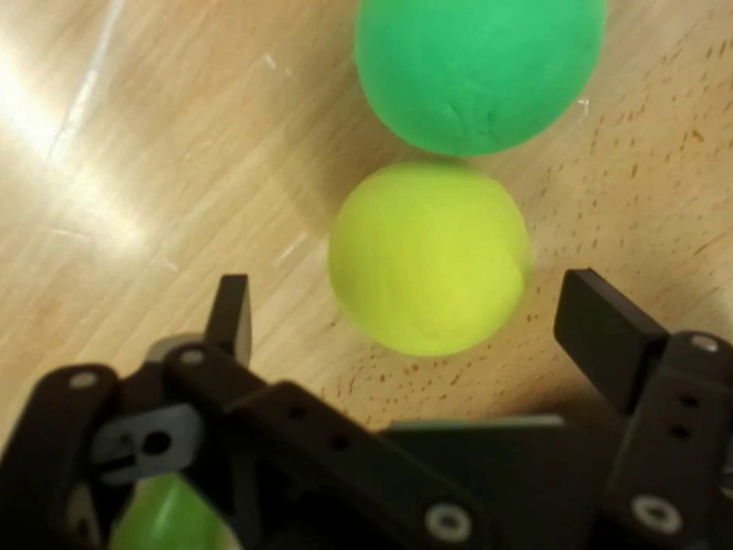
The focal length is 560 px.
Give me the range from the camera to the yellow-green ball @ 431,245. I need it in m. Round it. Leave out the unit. 0.14
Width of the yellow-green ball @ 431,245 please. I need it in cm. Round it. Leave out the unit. 6
